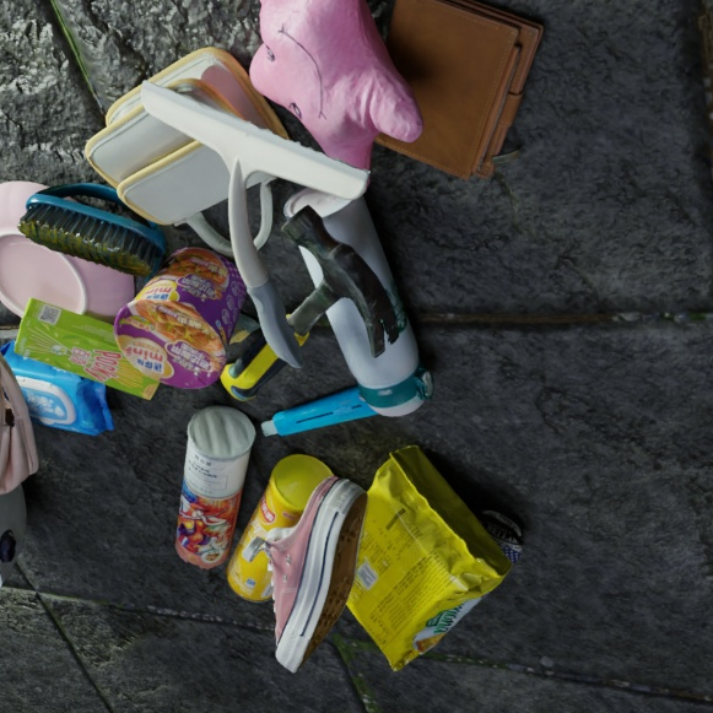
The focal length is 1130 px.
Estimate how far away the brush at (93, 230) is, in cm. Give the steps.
Edges: (26, 202), (168, 246)
Physical size across the line of sight ≈ 13.9 cm
Size in the image = √((168 - 26)² + (246 - 202)²) = 149 px
Depth = focal length · physical size / size in the image = 1130 · 13.9 / 149 = 105.4 cm
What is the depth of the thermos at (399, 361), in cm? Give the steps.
Edges: (321, 208), (399, 417)
Physical size across the line of sight ≈ 19.4 cm
Size in the image = √((399 - 321)² + (417 - 208)²) = 223 px
Depth = focal length · physical size / size in the image = 1130 · 19.4 / 223 = 98.3 cm
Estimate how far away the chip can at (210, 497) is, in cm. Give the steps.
Edges: (227, 406), (192, 565)
Physical size across the line of sight ≈ 18.0 cm
Size in the image = √((227 - 192)² + (565 - 406)²) = 163 px
Depth = focal length · physical size / size in the image = 1130 · 18.0 / 163 = 124.8 cm
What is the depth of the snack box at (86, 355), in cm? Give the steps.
Edges: (17, 331), (159, 383)
Physical size across the line of sight ≈ 15.6 cm
Size in the image = √((159 - 17)² + (383 - 331)²) = 151 px
Depth = focal length · physical size / size in the image = 1130 · 15.6 / 151 = 116.7 cm
